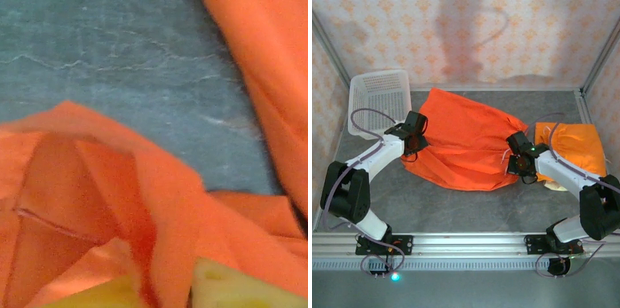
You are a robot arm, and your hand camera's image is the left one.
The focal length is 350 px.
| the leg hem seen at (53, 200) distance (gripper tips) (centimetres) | 6.9 |
